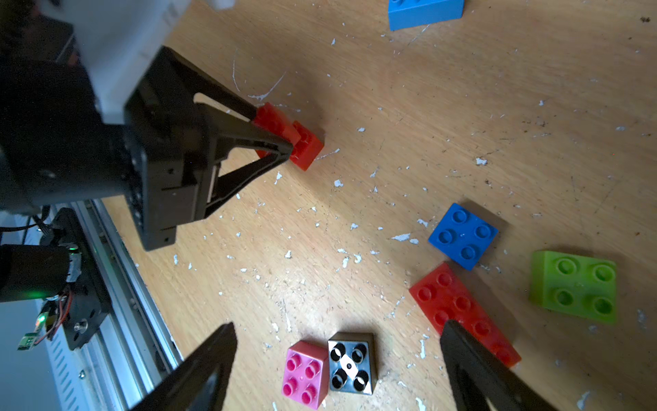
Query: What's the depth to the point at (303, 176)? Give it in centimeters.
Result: Around 23.1cm.
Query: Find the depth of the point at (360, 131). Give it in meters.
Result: Around 0.219m.
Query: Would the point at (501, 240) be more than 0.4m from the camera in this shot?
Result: No.
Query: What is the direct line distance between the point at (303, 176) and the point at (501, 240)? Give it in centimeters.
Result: Around 17.1cm.
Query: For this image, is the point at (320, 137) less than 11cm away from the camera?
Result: No.
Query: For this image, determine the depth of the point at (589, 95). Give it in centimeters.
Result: Around 16.2cm.
